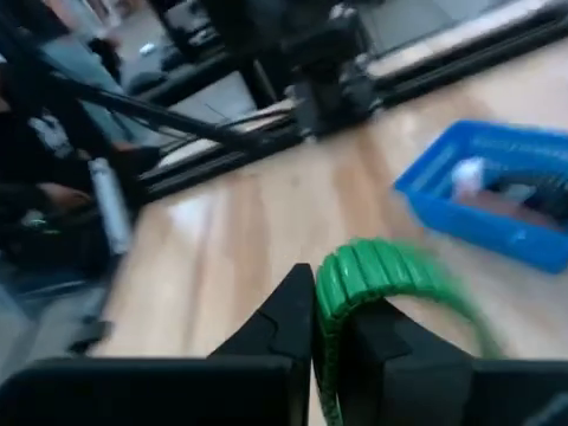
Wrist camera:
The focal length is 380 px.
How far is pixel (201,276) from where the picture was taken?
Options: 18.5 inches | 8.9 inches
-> 18.5 inches
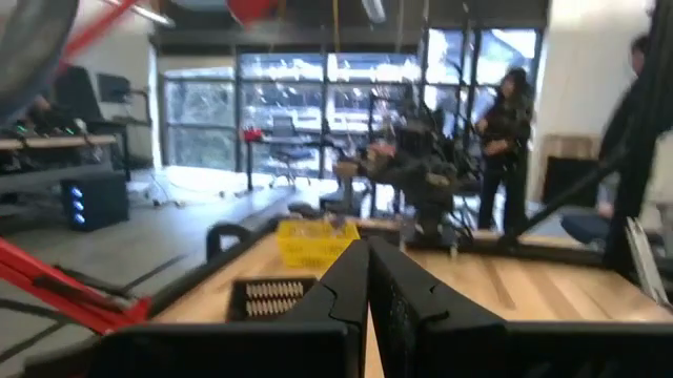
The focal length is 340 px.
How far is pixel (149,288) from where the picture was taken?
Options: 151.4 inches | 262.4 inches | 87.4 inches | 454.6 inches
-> 87.4 inches
